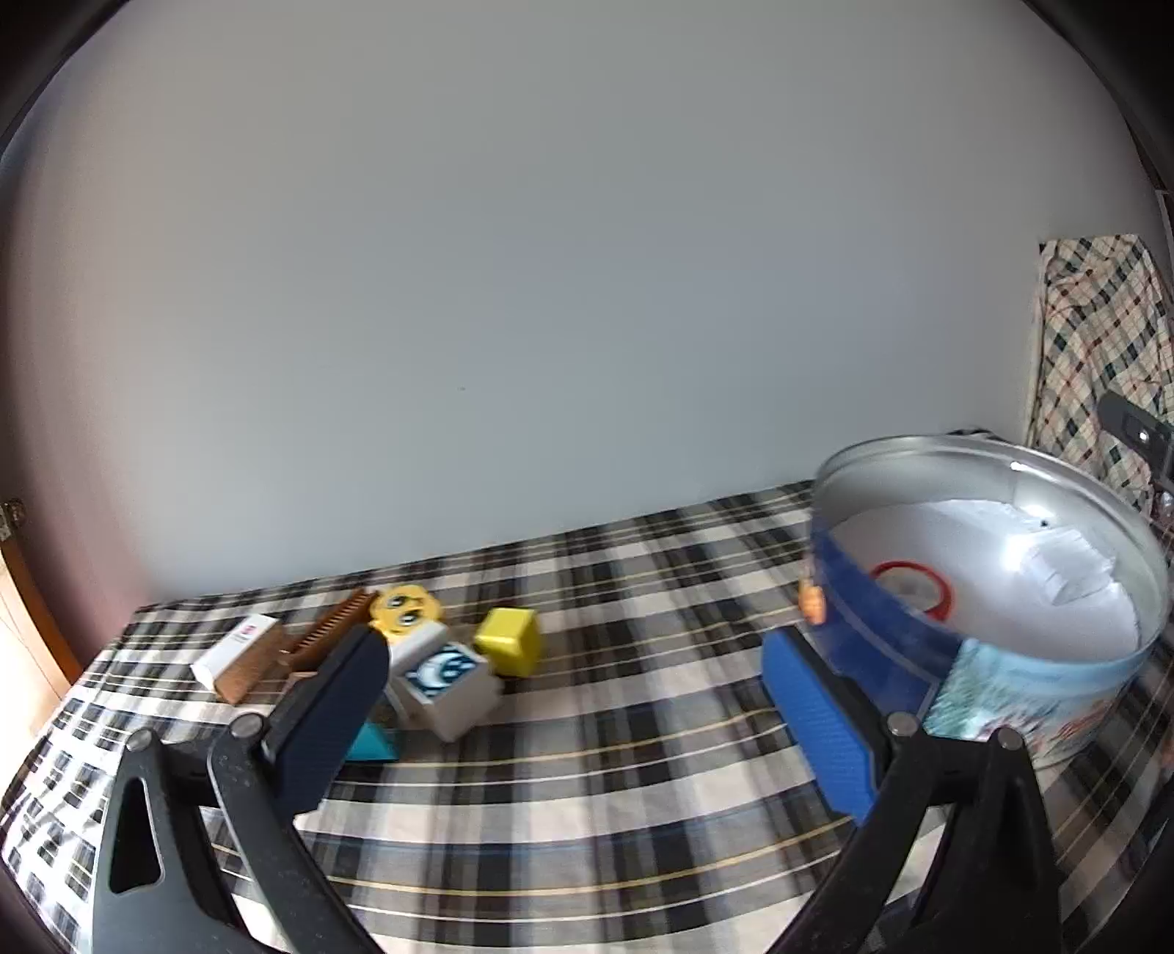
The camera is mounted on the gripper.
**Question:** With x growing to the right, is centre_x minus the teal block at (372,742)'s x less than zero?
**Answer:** No

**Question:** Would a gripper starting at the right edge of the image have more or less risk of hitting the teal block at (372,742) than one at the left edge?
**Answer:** Less

